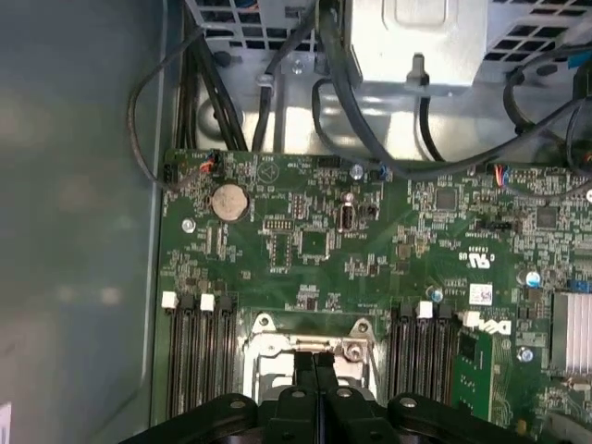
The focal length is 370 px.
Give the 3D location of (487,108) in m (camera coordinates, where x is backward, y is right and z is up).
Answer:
(-0.224, 0.119, 0.072)

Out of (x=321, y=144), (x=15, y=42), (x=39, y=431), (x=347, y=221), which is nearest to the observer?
(x=15, y=42)

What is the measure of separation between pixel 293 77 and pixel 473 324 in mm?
173

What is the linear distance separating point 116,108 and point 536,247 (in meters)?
0.231

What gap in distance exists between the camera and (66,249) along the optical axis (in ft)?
0.426

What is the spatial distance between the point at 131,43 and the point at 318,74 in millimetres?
107

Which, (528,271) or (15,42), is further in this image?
(528,271)

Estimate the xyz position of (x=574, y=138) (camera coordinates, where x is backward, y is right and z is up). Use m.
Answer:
(-0.214, 0.166, 0.052)

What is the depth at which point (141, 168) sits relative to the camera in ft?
0.585

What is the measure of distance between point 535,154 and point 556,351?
0.377 feet

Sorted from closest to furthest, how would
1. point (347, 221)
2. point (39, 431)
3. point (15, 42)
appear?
point (15, 42)
point (39, 431)
point (347, 221)

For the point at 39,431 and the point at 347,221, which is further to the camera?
the point at 347,221

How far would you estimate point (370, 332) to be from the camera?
206mm

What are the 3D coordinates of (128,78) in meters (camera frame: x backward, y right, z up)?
(-0.168, -0.077, 0.068)

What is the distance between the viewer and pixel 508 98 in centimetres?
19.7

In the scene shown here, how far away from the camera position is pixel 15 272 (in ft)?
0.348

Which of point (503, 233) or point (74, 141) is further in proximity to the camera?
point (503, 233)

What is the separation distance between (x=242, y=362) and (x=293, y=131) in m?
0.139

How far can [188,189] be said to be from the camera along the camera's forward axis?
0.211 m

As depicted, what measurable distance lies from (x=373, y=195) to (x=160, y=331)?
0.144m

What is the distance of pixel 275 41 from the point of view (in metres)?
0.208

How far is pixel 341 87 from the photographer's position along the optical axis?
144 millimetres

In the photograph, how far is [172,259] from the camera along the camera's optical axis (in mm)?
210
